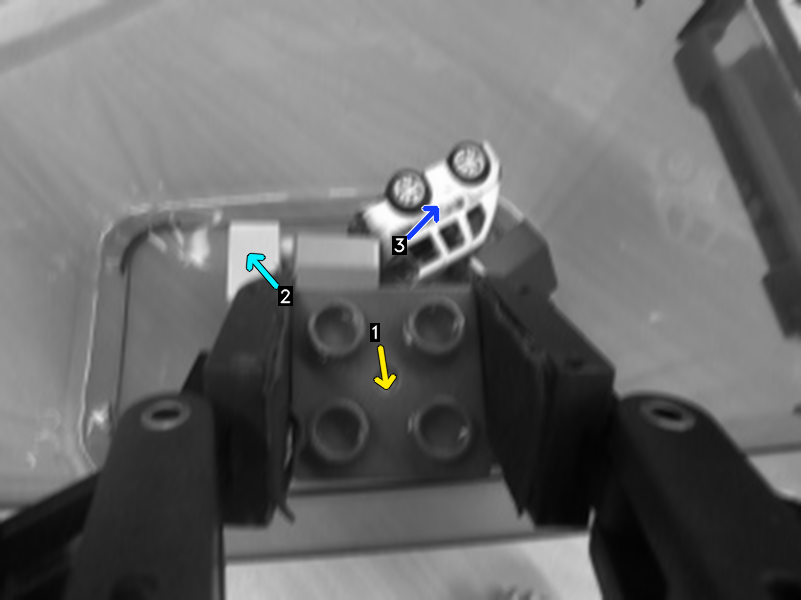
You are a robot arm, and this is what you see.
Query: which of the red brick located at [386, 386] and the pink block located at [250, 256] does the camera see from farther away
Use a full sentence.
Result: Between the red brick located at [386, 386] and the pink block located at [250, 256], the one lying at greater depth is the pink block.
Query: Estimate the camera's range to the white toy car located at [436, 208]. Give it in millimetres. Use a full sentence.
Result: Measured from the camera, the white toy car located at [436, 208] is 219 mm away.
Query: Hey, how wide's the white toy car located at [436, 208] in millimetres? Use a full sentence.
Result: The width across the white toy car located at [436, 208] works out to 38 mm.
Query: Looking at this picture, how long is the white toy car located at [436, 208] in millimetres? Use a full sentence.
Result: Measured end to end, the white toy car located at [436, 208] is approximately 55 mm.
